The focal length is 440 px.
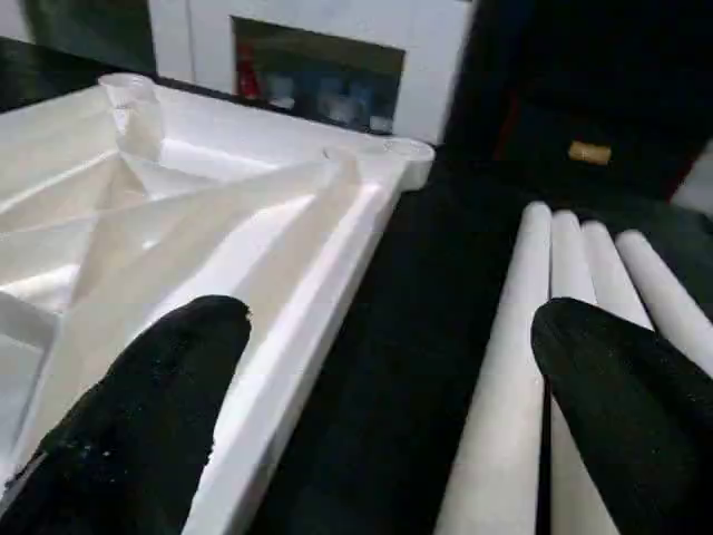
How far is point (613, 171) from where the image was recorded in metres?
0.554

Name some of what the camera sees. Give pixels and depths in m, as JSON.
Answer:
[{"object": "legs", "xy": [579, 323], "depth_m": 0.083}]

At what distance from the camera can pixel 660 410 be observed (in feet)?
0.210

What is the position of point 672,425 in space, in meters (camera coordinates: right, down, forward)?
(0.044, 0.022, 0.062)

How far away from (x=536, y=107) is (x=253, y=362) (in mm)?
484

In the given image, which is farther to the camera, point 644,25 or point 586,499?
point 644,25

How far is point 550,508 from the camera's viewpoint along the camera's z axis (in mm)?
180

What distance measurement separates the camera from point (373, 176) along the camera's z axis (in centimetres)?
40.3

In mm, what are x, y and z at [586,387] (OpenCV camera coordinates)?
(41, 21, 79)

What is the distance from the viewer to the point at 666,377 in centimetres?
6.5

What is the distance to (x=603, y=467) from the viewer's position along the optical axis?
0.076m

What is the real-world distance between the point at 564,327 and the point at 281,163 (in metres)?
0.398

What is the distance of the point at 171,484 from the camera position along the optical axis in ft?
0.222

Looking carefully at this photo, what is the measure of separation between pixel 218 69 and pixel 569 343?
0.644 metres

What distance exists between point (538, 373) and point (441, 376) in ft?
0.177

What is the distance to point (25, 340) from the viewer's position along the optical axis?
22.1 cm

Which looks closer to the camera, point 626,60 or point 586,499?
point 586,499

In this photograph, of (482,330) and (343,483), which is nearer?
(343,483)
